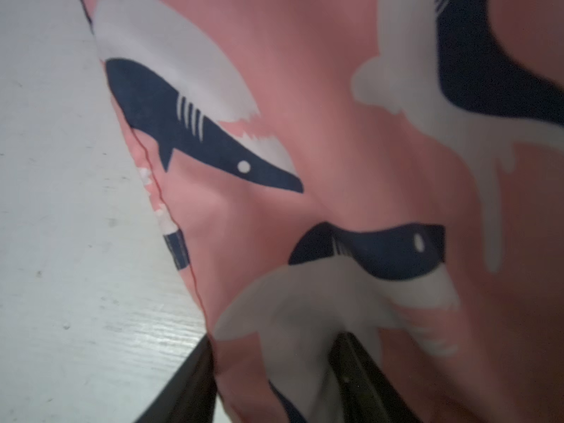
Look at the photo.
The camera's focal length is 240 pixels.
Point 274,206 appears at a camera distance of 0.09 m.
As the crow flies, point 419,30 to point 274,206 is 0.09 m.
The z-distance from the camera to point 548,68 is 0.09 m.
